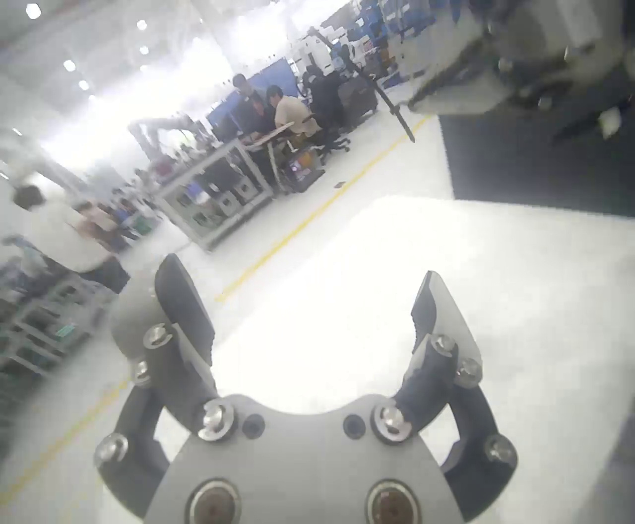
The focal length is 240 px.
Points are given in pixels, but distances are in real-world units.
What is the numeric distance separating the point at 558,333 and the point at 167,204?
10.308ft

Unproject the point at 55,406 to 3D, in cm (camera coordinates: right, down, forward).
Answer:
(-263.4, 150.2, 221.4)

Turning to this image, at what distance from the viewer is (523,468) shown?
214mm

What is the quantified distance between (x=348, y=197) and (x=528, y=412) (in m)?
2.273

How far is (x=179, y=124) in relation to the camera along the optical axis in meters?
2.550

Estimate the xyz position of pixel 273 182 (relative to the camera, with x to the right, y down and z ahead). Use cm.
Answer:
(-49.8, -113.2, 336.9)

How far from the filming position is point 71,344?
305.2 centimetres

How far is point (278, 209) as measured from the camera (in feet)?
10.158

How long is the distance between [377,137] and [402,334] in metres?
3.446

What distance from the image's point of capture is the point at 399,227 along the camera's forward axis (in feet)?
1.919

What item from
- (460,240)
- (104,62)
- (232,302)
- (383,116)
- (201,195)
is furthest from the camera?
(104,62)

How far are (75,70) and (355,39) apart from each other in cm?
614.9

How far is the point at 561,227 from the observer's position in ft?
1.221

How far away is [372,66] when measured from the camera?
524.7 centimetres

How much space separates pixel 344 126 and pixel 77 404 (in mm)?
4829

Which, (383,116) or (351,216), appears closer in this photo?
(351,216)

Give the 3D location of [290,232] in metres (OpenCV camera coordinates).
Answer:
(-0.175, -0.302, 2.444)

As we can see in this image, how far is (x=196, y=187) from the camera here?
302.9 centimetres

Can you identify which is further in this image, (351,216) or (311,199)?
(311,199)

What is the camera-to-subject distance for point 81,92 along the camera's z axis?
488.2cm

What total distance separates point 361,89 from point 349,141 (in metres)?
1.103

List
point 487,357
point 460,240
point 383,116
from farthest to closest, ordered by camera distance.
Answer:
point 383,116 > point 460,240 > point 487,357

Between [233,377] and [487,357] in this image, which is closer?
[487,357]
